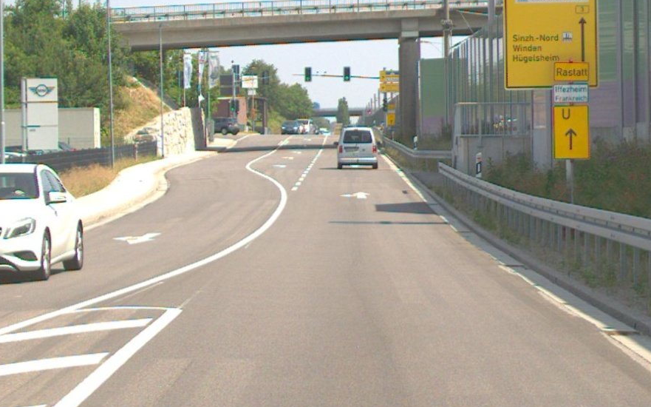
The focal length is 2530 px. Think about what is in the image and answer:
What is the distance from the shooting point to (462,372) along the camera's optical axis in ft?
56.1

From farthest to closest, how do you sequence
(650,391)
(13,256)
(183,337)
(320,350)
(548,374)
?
1. (13,256)
2. (183,337)
3. (320,350)
4. (548,374)
5. (650,391)

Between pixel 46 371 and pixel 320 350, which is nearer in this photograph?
pixel 46 371

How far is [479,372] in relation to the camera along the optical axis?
17.1m

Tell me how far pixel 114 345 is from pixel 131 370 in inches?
95.1

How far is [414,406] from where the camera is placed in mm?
14651

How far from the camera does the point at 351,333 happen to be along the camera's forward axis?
20.9m

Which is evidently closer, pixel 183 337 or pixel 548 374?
pixel 548 374

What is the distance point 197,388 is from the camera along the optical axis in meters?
15.8

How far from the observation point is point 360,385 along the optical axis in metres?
16.1

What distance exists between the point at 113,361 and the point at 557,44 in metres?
34.0

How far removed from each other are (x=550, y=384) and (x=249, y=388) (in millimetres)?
1970

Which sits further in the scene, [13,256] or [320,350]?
[13,256]

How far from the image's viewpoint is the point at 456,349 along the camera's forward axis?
62.6 feet

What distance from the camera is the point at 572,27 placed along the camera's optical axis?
50.9 metres

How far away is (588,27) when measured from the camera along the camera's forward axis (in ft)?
167

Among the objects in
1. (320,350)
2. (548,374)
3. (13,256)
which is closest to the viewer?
(548,374)

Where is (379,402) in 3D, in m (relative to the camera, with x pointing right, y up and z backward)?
(0.32, -1.16, -14.96)

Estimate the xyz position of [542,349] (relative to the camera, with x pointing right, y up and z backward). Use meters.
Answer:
(1.63, -1.10, -19.12)

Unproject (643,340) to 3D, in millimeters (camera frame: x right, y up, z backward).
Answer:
(2568, -1101, -20448)

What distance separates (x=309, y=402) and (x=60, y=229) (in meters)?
16.5

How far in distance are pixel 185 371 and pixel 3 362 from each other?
168 centimetres

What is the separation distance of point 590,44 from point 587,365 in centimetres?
3370
